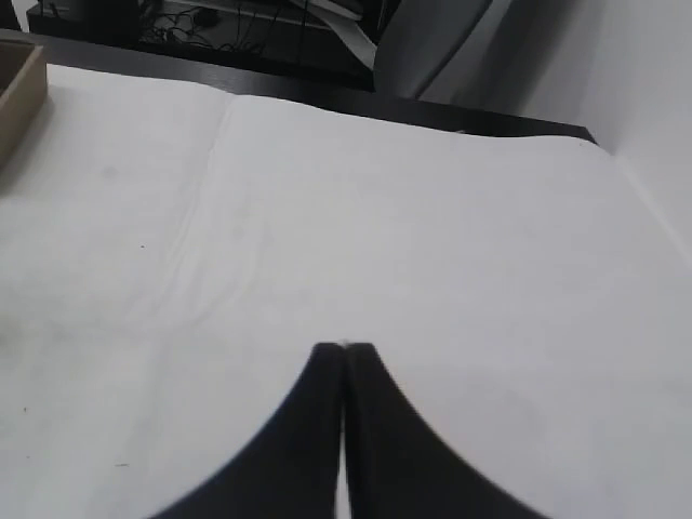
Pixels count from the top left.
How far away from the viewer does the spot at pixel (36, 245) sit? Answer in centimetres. 31 centimetres.
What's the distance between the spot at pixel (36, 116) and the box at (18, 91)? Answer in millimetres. 39 millimetres.
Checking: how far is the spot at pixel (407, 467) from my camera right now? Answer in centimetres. 7 centimetres.
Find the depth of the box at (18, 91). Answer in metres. 0.38 metres.
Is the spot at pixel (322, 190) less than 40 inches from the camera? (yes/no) Yes.
